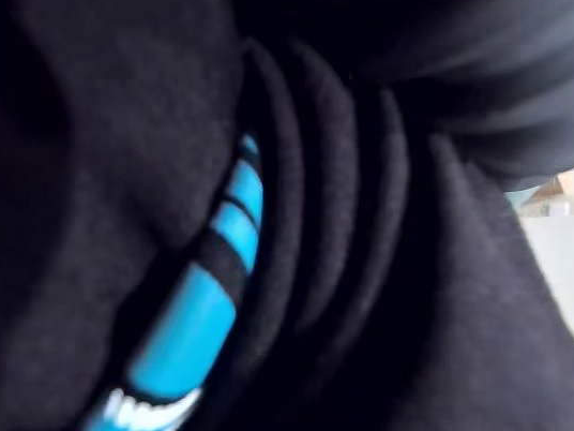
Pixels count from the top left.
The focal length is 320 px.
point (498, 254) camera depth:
6.1 cm.
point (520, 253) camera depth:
6.5 cm.
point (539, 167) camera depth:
8.1 cm.
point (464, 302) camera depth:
5.5 cm.
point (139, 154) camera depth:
4.8 cm.
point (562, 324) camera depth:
6.2 cm.
